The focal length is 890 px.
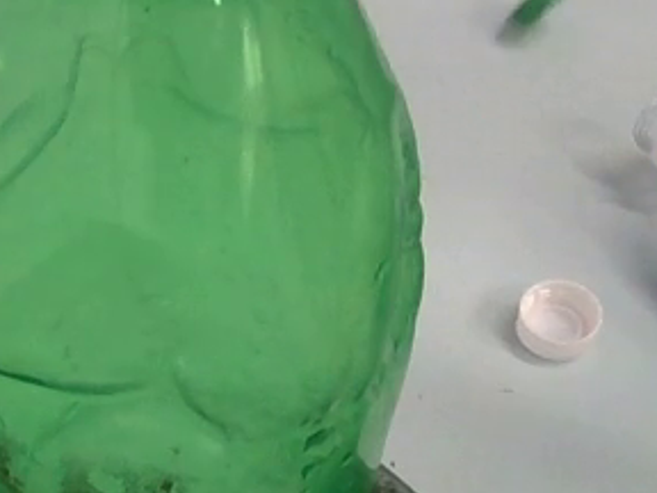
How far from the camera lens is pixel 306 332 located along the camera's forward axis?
89 mm

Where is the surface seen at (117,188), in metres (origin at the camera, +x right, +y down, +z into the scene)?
(-0.019, -0.005, 0.079)

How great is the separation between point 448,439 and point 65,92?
11.63 inches

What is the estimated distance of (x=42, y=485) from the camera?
0.091 meters

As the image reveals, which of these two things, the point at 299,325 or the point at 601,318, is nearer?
the point at 299,325

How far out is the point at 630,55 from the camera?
485 millimetres

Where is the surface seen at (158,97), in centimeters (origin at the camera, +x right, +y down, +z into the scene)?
(-1.5, -1.3, 7.8)

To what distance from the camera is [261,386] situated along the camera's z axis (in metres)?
0.088

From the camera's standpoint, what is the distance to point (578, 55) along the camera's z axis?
0.487 meters

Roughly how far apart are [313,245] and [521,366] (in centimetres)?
29.8

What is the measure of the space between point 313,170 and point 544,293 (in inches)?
12.24

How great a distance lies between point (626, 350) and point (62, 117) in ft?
1.094

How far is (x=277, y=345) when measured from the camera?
0.087m

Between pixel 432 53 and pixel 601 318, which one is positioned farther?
pixel 432 53

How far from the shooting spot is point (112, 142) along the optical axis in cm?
7.8

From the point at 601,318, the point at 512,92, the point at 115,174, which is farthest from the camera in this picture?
the point at 512,92

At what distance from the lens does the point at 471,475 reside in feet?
1.116

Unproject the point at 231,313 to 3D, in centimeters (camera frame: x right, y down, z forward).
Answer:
(-0.9, 0.6, 8.4)

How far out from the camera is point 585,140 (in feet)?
1.475

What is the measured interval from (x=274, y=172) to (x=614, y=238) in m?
0.352

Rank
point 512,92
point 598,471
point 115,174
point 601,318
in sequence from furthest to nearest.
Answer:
point 512,92 → point 601,318 → point 598,471 → point 115,174

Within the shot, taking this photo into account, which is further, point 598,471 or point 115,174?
point 598,471
